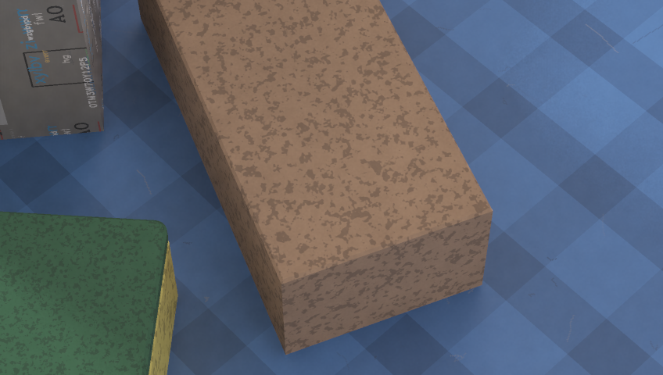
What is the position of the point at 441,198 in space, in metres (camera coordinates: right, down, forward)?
(0.030, 0.003, 0.436)

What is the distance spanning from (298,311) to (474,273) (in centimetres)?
5.5

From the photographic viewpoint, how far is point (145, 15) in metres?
0.51

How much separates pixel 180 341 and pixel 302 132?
69mm

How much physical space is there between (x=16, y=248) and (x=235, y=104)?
7.3cm

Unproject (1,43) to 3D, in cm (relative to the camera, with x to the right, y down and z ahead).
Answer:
(-9.3, -4.1, 45.8)

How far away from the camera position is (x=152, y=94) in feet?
1.66

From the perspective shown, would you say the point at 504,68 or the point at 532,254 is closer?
the point at 532,254

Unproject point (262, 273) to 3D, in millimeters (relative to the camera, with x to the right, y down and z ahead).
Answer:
(-19, 24, 448)

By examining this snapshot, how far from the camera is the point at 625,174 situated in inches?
19.28

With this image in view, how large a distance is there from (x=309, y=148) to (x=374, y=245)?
0.04 metres

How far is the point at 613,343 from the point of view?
18.04 inches

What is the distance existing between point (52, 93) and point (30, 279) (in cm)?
7.4

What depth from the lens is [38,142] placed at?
0.50 m

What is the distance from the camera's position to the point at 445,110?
0.50 metres

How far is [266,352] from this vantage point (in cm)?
45.7

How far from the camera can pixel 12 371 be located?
1.352 ft

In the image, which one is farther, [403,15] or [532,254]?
[403,15]

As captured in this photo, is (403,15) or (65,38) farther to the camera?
(403,15)

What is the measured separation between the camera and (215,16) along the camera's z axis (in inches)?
18.53

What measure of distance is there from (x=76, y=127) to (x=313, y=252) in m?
0.11
